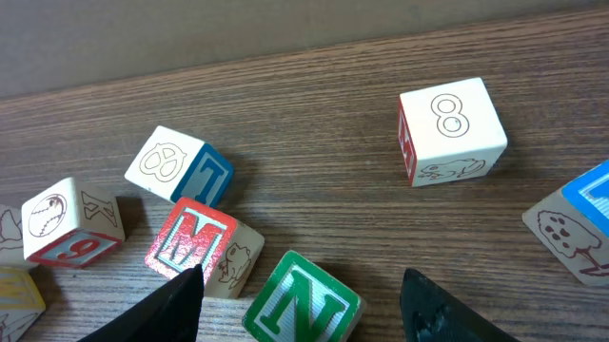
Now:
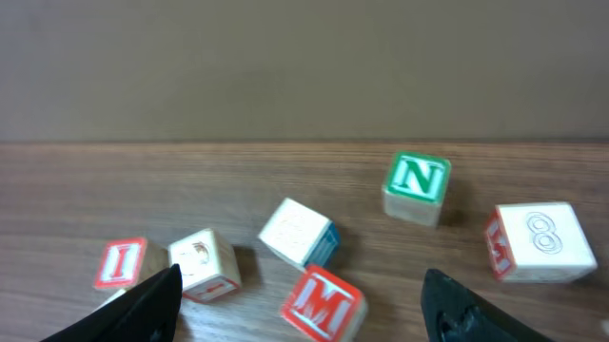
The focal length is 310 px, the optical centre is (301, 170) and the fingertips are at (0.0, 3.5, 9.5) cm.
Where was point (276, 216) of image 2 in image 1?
[145, 149]
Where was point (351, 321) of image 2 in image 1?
[224, 255]
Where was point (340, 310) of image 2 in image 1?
[212, 244]
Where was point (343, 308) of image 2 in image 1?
[215, 242]
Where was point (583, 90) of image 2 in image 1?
out of view
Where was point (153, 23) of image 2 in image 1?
out of view
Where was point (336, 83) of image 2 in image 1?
out of view
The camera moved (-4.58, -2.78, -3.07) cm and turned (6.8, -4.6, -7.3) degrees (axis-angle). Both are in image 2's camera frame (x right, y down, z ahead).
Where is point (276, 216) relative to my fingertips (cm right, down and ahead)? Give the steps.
In image 1: (145, 149)
Lens distortion: small
Without the rotation = (145, 149) rotated by (-6.8, 4.6, 7.3) degrees = (177, 169)
Shift in x = 177 - 276 = -99 px
Pixels from centre = 177 - 301 = -124 px
Depth = (focal length · move right - pixels from centre · move ahead) / shift = (310 · (-4.58) - (-124) · (-3.07)) / (-99) = (-1419.8 - 380.68) / (-99) = -1800.48 / (-99) = 18.2 cm
Right of the camera = (x - centre x) · depth / focal length = (276 - 301) · 18.2 / 310 = -1.5 cm
Down from the camera = (y - centre y) · depth / focal length = (216 - 170) · 18.2 / 310 = 2.7 cm
Offset = (right, down, depth) - fingertips = (-1.5, 2.7, 18.2) - (0.0, 3.5, 9.5) = (-1.5, -0.8, 8.7) cm
Would closing now pinch that exact spot? no
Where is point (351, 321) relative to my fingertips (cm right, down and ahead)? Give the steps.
In image 1: (224, 255)
Lens distortion: small
Without the rotation = (224, 255) rotated by (-6.8, 4.6, 7.3) degrees = (235, 285)
Shift in x = 235 - 351 = -116 px
Pixels from centre = 235 - 301 = -66 px
Depth = (focal length · move right - pixels from centre · move ahead) / shift = (310 · (-4.58) - (-66) · (-3.07)) / (-116) = (-1419.8 - 202.62) / (-116) = -1622.42 / (-116) = 14.0 cm
Right of the camera = (x - centre x) · depth / focal length = (351 - 301) · 14.0 / 310 = 2.3 cm
Down from the camera = (y - centre y) · depth / focal length = (321 - 170) · 14.0 / 310 = 6.8 cm
Offset = (right, down, depth) - fingertips = (2.3, 6.8, 14.0) - (0.0, 3.5, 9.5) = (2.3, 3.3, 4.5) cm
Would closing now pinch that exact spot? no
